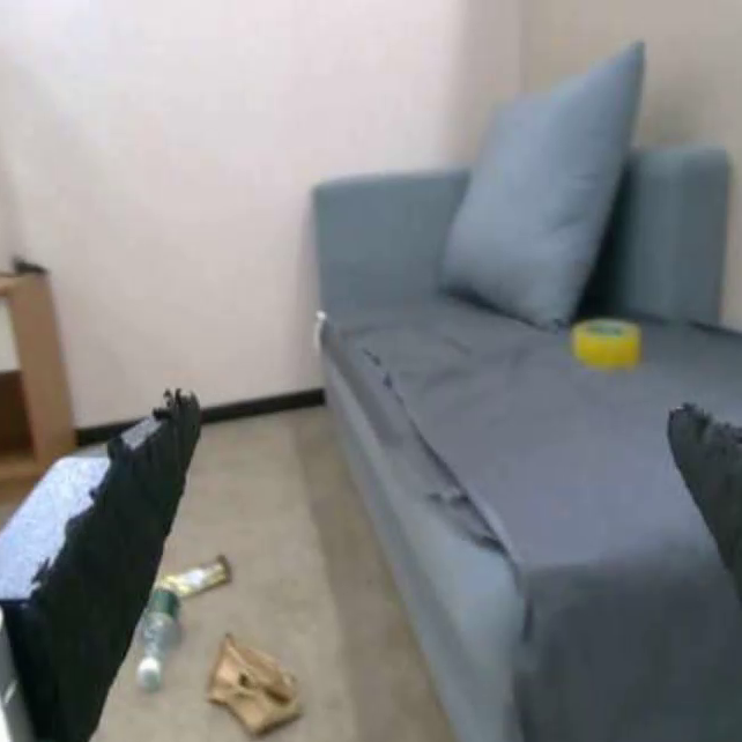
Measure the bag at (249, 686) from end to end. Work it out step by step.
Actual size ≈ 15.4 cm
Edges: (216, 658), (290, 722)
Size in pixels = √((290 - 216)² + (722 - 658)²) = 98 px
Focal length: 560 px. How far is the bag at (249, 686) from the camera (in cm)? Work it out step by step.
Depth = focal length · actual size / size in pixels = 560 · 15.4 / 98 = 88.0 cm
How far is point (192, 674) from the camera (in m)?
0.94
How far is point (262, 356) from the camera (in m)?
1.95
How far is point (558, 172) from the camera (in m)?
1.28
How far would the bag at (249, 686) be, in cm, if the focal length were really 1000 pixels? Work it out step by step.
Depth = focal length · actual size / size in pixels = 1000 · 15.4 / 98 = 157.1 cm
